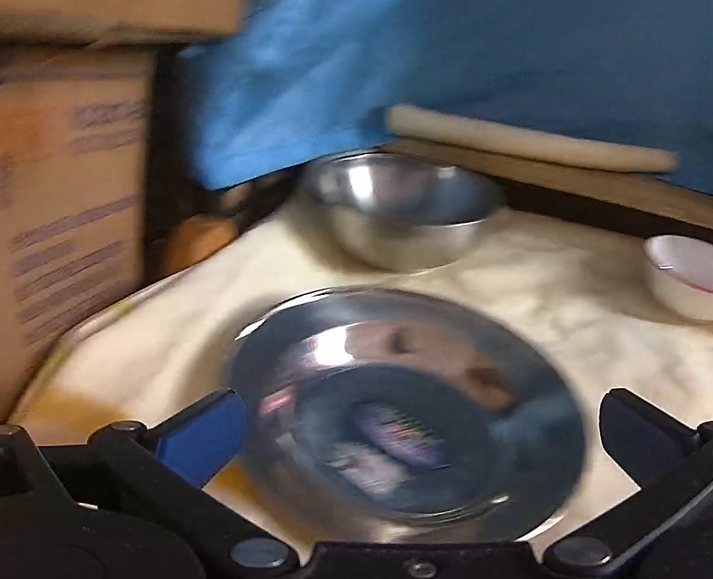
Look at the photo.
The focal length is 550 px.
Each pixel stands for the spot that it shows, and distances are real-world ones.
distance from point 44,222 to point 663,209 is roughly 0.387 m
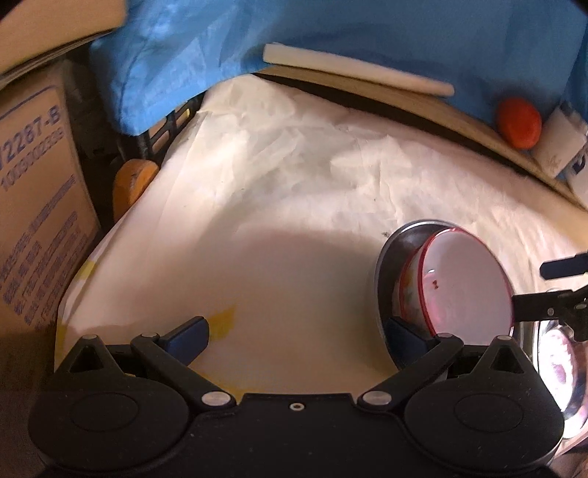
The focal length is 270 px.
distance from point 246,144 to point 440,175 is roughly 0.223 m
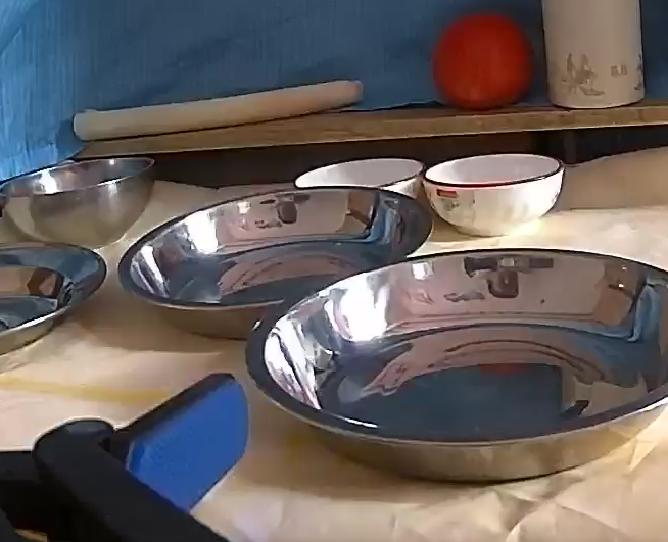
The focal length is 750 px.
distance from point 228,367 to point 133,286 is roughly 0.070 m
